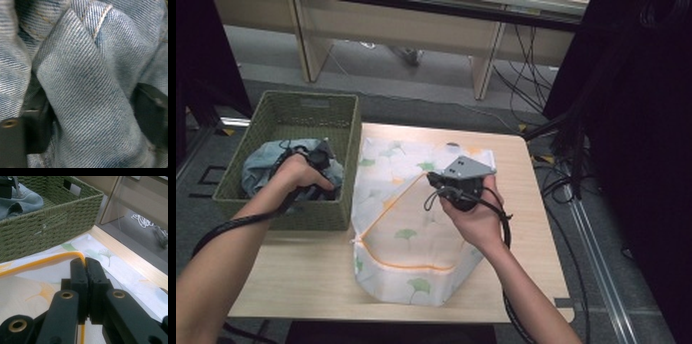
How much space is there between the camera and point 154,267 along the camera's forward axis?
1.529 ft

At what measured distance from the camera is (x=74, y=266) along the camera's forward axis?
0.318 ft

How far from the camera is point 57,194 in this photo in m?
0.55

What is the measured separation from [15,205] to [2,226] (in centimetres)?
13.5

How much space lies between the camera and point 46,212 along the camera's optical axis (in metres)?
0.30

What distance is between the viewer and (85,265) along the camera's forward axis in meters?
0.10

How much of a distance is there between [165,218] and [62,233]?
1.36 metres

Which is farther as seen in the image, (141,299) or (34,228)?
(141,299)

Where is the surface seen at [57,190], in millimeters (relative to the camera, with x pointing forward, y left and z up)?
(545, 96, 254)

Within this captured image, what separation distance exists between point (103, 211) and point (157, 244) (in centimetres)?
79.1

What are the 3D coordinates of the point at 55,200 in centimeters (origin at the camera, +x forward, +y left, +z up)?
(56.8, 11.1, 22.4)

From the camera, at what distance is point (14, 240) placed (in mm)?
277

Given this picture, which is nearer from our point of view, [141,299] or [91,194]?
[141,299]

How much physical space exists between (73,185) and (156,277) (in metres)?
0.38

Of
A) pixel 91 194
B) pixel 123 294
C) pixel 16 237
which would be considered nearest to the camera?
pixel 123 294

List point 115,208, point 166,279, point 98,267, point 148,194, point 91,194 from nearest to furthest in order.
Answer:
point 98,267 → point 166,279 → point 91,194 → point 148,194 → point 115,208

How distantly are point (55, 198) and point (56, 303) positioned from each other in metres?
0.57

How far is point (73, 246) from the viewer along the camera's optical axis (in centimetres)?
42.8

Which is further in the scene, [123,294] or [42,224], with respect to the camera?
[42,224]

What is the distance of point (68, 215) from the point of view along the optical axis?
0.37 meters

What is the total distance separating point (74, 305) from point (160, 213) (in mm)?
1632

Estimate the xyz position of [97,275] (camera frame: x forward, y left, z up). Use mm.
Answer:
(87, -7, -8)

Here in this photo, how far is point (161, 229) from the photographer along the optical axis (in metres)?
2.04
